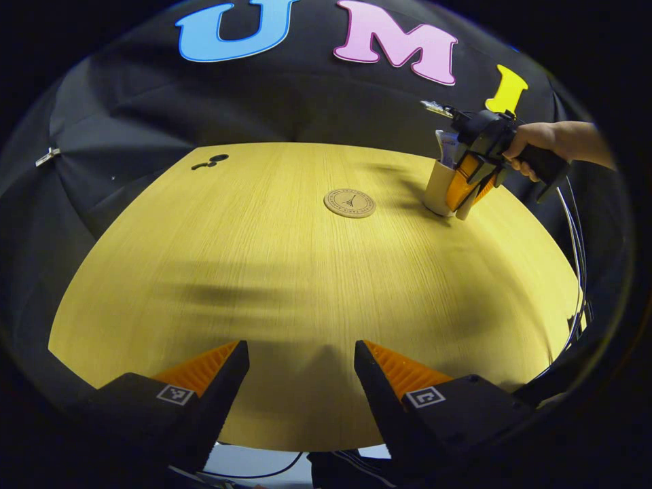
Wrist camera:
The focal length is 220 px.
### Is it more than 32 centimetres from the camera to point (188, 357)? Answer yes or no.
No

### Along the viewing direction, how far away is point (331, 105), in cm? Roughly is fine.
Its depth is about 49 centimetres.

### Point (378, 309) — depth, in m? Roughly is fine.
I'd estimate 0.23 metres.

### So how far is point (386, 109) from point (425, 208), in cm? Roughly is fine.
I'd say 37 centimetres.

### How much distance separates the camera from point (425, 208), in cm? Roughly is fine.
About 40 centimetres.

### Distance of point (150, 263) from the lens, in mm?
Depth: 228 millimetres.

